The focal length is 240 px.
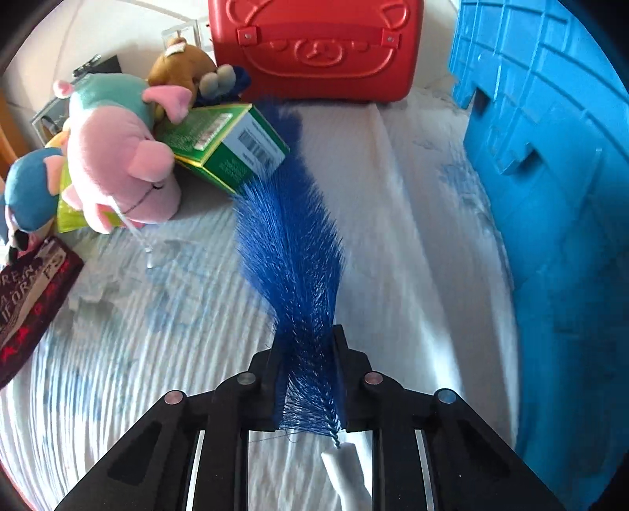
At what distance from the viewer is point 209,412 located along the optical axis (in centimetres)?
5.9

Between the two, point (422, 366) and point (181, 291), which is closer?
point (422, 366)

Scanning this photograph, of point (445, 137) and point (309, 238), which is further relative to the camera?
point (445, 137)

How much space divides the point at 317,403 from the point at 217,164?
0.497ft

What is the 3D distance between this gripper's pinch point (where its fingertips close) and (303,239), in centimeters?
5.9

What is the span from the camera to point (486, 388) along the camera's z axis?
0.124 metres

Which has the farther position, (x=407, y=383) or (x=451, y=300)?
(x=451, y=300)

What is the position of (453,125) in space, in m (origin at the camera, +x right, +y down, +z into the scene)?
(0.237, -0.235, 0.295)

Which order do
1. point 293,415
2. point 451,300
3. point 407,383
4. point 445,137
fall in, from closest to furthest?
point 293,415
point 407,383
point 451,300
point 445,137

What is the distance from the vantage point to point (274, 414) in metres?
0.067

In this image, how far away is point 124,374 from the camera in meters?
0.133

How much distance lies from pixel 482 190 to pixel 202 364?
32.0 cm

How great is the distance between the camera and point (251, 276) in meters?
0.171

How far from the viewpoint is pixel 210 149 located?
0.130 metres

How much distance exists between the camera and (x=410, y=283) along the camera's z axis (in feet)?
0.531

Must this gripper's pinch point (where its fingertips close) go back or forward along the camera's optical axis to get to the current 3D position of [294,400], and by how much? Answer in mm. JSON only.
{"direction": "back", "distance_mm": 21}

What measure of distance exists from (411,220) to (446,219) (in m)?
0.042

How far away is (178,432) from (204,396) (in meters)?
0.020

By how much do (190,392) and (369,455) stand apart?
0.121 meters

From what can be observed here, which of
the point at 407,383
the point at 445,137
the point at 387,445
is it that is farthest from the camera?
the point at 445,137

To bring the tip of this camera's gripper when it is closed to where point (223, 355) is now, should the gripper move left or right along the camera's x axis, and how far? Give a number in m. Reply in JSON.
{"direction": "left", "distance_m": 0.058}

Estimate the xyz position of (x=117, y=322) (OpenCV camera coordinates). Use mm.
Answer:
(-162, 46, 153)

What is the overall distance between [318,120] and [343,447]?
32.4 cm

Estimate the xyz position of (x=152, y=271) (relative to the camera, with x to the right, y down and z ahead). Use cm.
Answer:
(-13.4, 0.2, 17.5)

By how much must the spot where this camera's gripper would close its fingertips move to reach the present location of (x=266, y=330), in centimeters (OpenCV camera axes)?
(-2.9, 0.4, 2.3)

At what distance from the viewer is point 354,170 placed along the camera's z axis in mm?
217

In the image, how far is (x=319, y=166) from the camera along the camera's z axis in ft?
0.723
